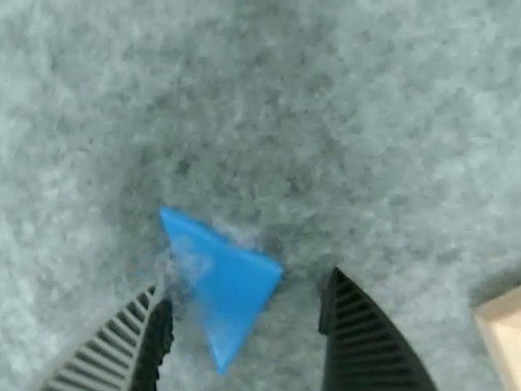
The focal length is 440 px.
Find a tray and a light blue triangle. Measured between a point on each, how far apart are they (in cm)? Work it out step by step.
Tray: at (504, 332), depth ≈ 11.5 cm
Light blue triangle: at (223, 282), depth ≈ 11.7 cm
Gap across the image ≈ 7.5 cm
Depth gap = 11.7 - 11.5 = 0.2 cm
Total distance = sqrt(gap across the image^2 + depth gap^2) = sqrt(7.5^2 + 0.2^2) = 7.5 cm
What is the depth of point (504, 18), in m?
0.107
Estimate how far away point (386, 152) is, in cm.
11.4
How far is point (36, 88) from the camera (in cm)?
11.0
